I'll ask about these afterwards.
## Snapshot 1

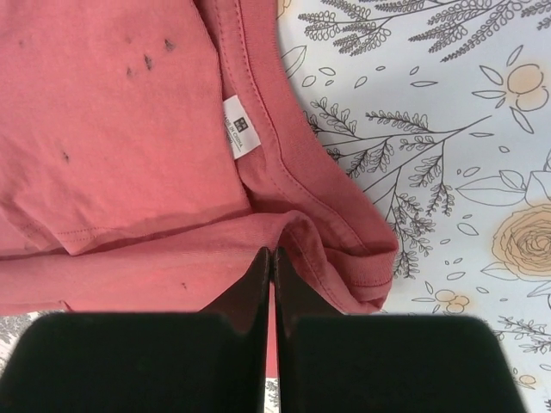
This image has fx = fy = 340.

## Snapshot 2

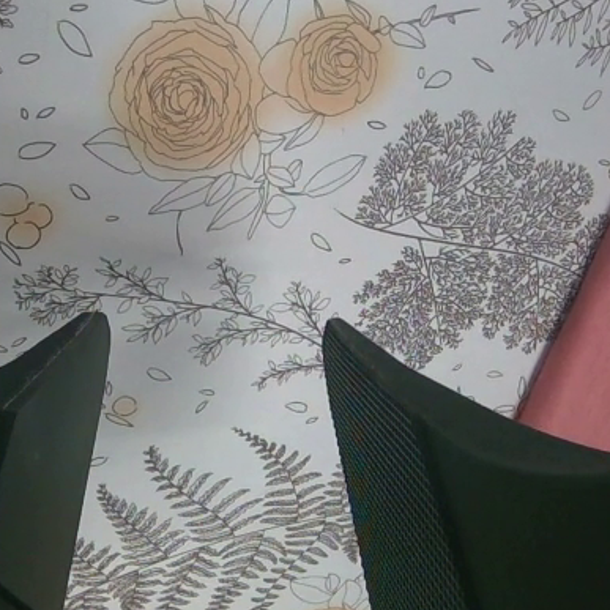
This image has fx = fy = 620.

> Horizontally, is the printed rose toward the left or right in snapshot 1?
Right
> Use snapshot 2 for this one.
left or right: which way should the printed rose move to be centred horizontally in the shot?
Right
